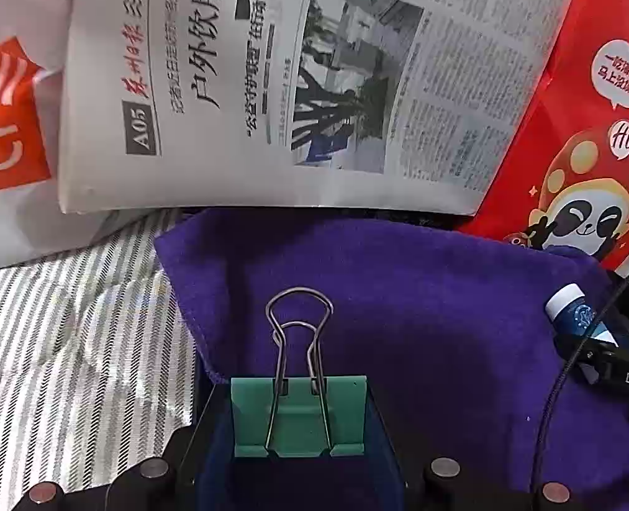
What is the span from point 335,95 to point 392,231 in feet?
0.307

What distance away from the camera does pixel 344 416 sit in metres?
0.109

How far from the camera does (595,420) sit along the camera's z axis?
204 millimetres

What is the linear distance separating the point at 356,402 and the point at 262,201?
4.04 inches

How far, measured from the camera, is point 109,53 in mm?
107

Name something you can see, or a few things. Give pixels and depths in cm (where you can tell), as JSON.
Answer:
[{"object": "folded newspaper", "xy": [304, 53], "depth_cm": 17.3}, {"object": "red panda bag", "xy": [608, 133]}, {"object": "bed", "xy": [13, 364], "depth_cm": 15.0}, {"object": "purple towel", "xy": [428, 315], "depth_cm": 23.5}]

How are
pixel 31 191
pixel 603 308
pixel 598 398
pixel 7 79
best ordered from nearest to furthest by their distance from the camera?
pixel 7 79 < pixel 31 191 < pixel 598 398 < pixel 603 308

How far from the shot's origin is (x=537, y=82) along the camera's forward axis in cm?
20.3

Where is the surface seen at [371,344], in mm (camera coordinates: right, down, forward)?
(32, 49, 208)

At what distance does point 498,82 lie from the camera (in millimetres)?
202

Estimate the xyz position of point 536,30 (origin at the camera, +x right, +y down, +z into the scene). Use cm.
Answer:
(13.8, -14.4, 17.8)

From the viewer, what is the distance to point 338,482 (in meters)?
0.148

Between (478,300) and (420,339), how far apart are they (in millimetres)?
70

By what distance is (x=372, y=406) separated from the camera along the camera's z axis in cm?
10.3

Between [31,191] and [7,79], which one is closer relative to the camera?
[7,79]

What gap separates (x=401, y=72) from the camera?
0.194m

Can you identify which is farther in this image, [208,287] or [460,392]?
[460,392]

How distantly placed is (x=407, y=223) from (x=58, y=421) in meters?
0.238
